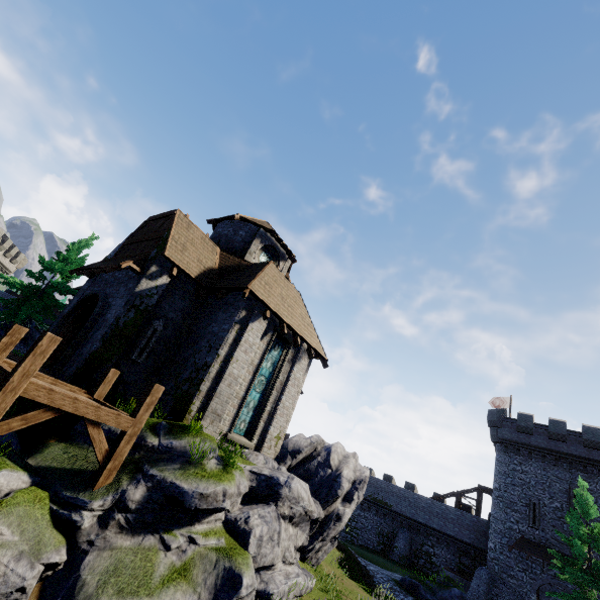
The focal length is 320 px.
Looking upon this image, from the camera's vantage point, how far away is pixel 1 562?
6284 mm

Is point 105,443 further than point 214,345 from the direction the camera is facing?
No

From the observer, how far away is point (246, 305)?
46.5 feet

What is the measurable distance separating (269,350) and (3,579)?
34.5 ft

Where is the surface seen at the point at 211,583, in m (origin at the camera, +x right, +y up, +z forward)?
(-2.27, -7.30, 8.55)

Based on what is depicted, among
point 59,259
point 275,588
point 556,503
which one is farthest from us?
point 556,503

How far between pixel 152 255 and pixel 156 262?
2.77ft

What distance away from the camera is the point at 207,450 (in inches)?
402

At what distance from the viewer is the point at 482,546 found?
31.9m

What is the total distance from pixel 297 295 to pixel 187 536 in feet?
40.4

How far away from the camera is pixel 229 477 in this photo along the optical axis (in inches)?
392

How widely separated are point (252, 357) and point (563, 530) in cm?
3248

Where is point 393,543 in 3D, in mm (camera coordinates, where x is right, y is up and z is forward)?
(10184, -26595, 35664)

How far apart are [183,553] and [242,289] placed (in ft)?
28.6

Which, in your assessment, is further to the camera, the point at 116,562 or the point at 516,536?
the point at 516,536

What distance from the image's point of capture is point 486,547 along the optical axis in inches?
1247

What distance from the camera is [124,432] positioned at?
887 centimetres

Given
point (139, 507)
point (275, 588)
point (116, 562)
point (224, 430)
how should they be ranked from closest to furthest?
point (116, 562)
point (139, 507)
point (275, 588)
point (224, 430)

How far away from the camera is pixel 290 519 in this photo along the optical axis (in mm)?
12507

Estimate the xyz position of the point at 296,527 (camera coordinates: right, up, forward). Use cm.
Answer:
(-14, -915, 1321)

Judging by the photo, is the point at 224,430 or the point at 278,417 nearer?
the point at 224,430

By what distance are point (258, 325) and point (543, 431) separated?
108 ft

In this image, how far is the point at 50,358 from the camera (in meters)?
14.9
